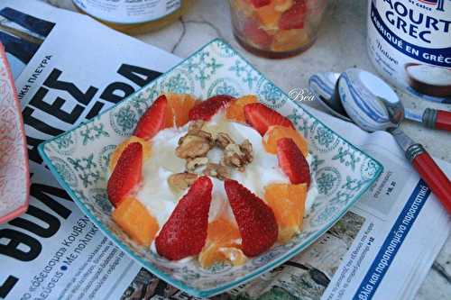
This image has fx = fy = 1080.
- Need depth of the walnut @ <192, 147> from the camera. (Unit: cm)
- Roughly 65.4 centimetres.
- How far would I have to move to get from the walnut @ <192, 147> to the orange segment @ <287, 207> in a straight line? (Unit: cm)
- Roughly 6.9 centimetres.
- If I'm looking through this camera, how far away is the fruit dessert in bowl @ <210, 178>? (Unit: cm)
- Roughly 63.7 centimetres.
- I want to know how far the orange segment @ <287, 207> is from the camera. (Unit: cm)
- Maybe 63.3 centimetres.
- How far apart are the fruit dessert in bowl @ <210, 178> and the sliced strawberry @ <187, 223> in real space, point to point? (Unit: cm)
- Around 3.7 centimetres, point to point.
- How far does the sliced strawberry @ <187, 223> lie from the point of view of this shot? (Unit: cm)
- The camera is 61.2 centimetres from the sliced strawberry @ <187, 223>.
